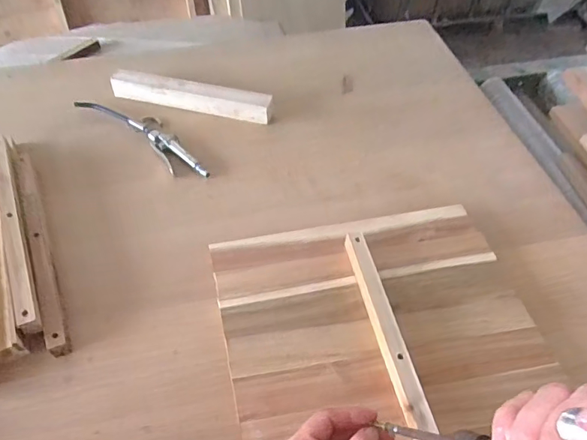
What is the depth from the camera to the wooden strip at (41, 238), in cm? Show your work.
Opposite edges: (17, 146), (60, 356)
Actual size across the line of sight ≈ 28.5 cm
Apparent size = √((60 − 17)² + (356 − 146)²) = 214 px
Focal length ≈ 460 px
Depth = focal length × actual size ÷ apparent size = 460 × 28.5 ÷ 214 = 61.3 cm
